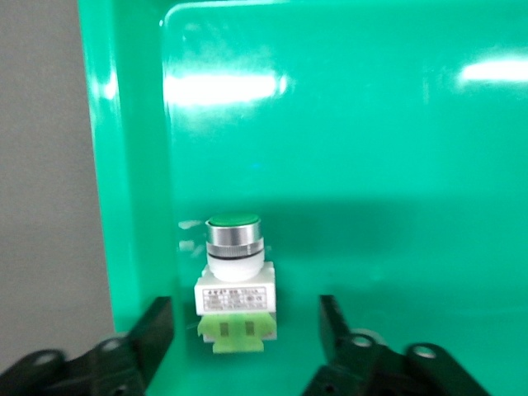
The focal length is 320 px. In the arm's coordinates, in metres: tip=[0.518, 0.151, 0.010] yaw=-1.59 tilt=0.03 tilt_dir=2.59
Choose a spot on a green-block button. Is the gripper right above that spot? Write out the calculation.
Green-block button: pixel (226, 219)
Going straight down, the gripper lands at: (246, 322)
Error right in the image ≈ -0.008 m
Error up in the image ≈ 0.054 m
Image right, in the arm's axes = (cos(yaw), sin(yaw)) = (cos(-1.59), sin(-1.59)) = (-0.019, -1.000)
Image up, in the arm's axes = (-sin(yaw), cos(yaw)) = (1.000, -0.019)
Move = error right · image right + error up · image up = -0.008 · (-0.019, -1.000) + 0.054 · (1.000, -0.019) = (0.054, 0.007) m
Target = tip + move = (0.518, 0.151) + (0.054, 0.007) = (0.572, 0.158) m
Distance to move = √(0.054² + 0.007²) = 0.054 m
Lined up (within 0.02 m)? 0.054 ≥ 0.02, so no
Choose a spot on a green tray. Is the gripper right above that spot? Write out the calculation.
Green tray: pixel (364, 124)
Going straight down, the gripper lands at: (246, 322)
Error right in the image ≈ 0.063 m
Error up in the image ≈ 0.099 m
Image right, in the arm's axes = (cos(yaw), sin(yaw)) = (cos(-1.59), sin(-1.59)) = (-0.019, -1.000)
Image up, in the arm's axes = (-sin(yaw), cos(yaw)) = (1.000, -0.019)
Move = error right · image right + error up · image up = 0.063 · (-0.019, -1.000) + 0.099 · (1.000, -0.019) = (0.098, -0.065) m
Target = tip + move = (0.518, 0.151) + (0.098, -0.065) = (0.616, 0.086) m
Distance to move = √(0.098² + (-0.065)²) = 0.118 m
Lined up (within 0.02 m)? 0.118 ≥ 0.02, so no
